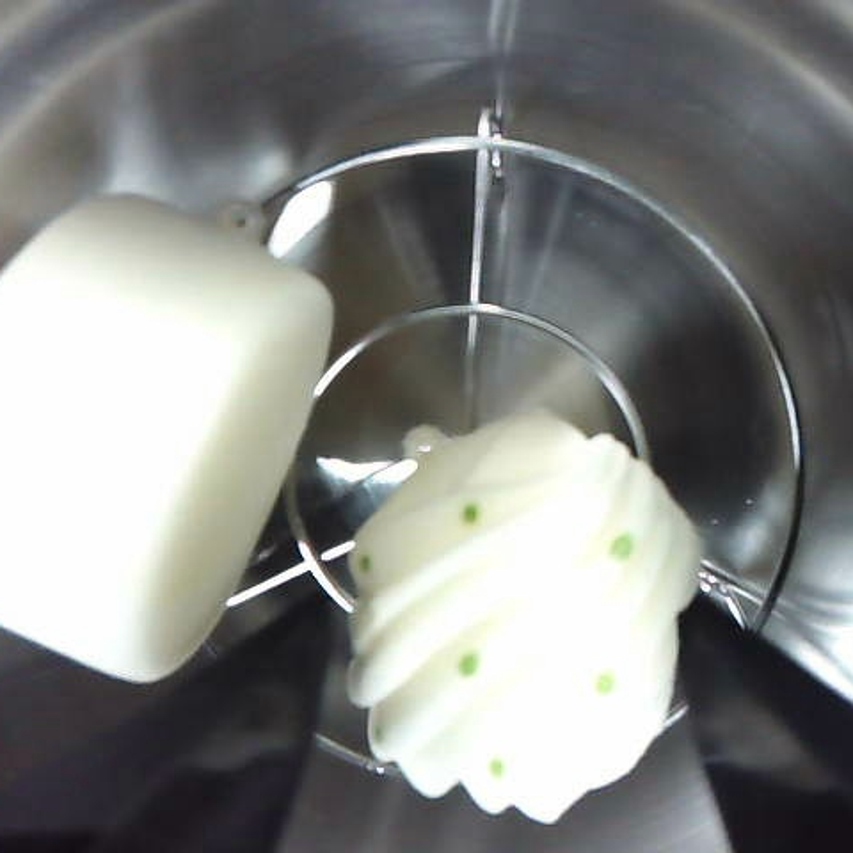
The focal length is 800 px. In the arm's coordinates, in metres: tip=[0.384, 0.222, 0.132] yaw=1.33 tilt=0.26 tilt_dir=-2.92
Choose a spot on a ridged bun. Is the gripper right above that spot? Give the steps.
Ridged bun: pixel (523, 613)
Where the gripper would land: (507, 616)
Gap right in the image ≈ 0.004 m
Gap up in the image ≈ 0.009 m
Image right, in the arm's axes = (cos(yaw), sin(yaw)) = (cos(1.33), sin(1.33)) = (0.238, 0.971)
Image up, in the arm's axes = (-sin(yaw), cos(yaw)) = (-0.971, 0.238)
Move = gap right × image right + gap up × image up = 0.004 × (0.238, 0.971) + 0.009 × (-0.971, 0.238) = (-0.008, 0.006) m
Target = tip + move = (0.384, 0.222) + (-0.008, 0.006) = (0.376, 0.228) m
Length of the move = √((-0.008)² + 0.006²) = 0.010 m
Lined up (within 0.02 m)? 0.010 < 0.02, so yes
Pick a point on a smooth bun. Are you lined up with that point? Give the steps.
Smooth bun: pixel (116, 436)
Where the gripper would land: (507, 616)
Gap right in the image ≈ -0.040 m
Gap up in the image ≈ 0.032 m
Image right, in the arm's axes = (cos(yaw), sin(yaw)) = (cos(1.33), sin(1.33)) = (0.238, 0.971)
Image up, in the arm's axes = (-sin(yaw), cos(yaw)) = (-0.971, 0.238)
Move = gap right × image right + gap up × image up = -0.040 × (0.238, 0.971) + 0.032 × (-0.971, 0.238) = (-0.041, -0.031) m
Target = tip + move = (0.384, 0.222) + (-0.041, -0.031) = (0.343, 0.191) m
Length of the move = √((-0.041)² + (-0.031)²) = 0.051 m
Lined up (within 0.02 m)? 0.051 ≥ 0.02, so no
